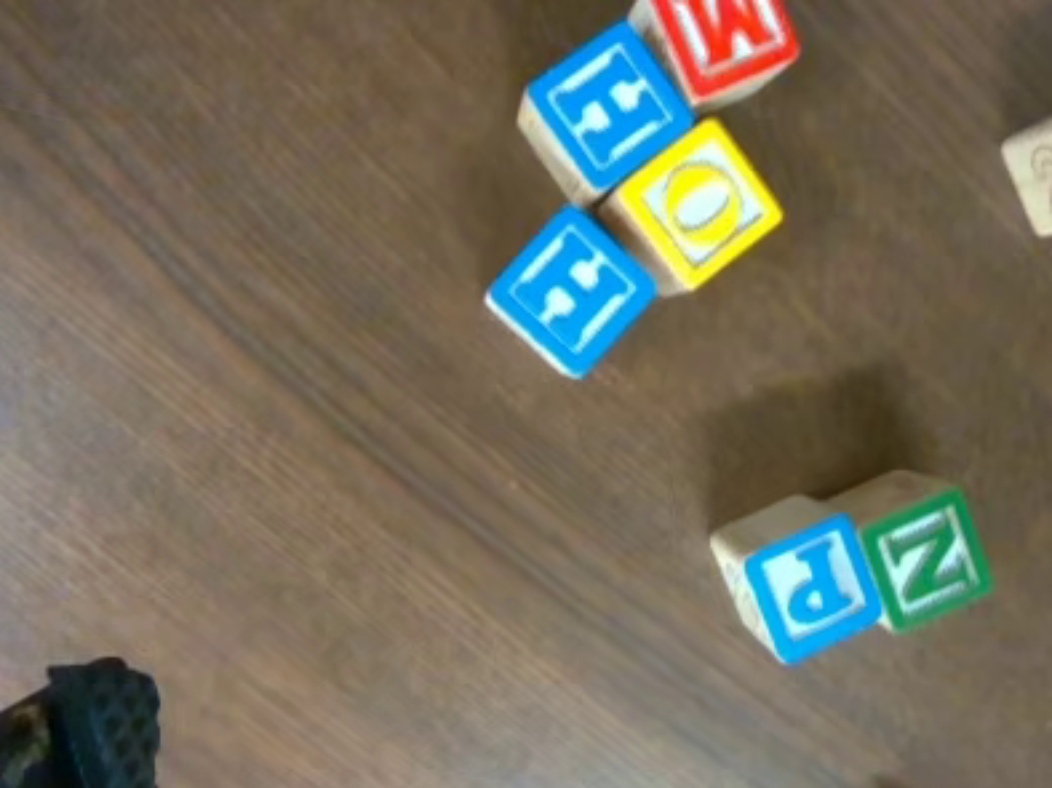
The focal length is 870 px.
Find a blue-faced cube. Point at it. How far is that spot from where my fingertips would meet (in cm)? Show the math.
Where the fingertips would meet: at (575, 704), depth ~ 9.5 cm
Blue-faced cube: at (572, 292), depth ~ 20.5 cm
Forward = object depth - fingertip depth = 20.5 - 9.5 = 11.0 cm
Right of the fingertips ~ -0.2 cm
Down from the fingertips ~ -5.8 cm
Distance = sqrt(forward**2 + right**2 + down**2) = sqrt(11.0**2 + (-0.2)**2 + (-5.8)**2) = 12.4 cm
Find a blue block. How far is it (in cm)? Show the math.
Location: (815, 594)
Edge pixels: (761, 614), (865, 565)
Apparent size = sqrt((865 - 761)**2 + (614 - 565)**2) = 115 px
Real size ~ 2.9 cm
Depth = focal length * real size / apparent size = 870 * 2.9 / 115 = 21.9 cm
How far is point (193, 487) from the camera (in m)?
0.23
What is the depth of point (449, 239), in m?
0.23
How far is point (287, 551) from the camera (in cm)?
22.9
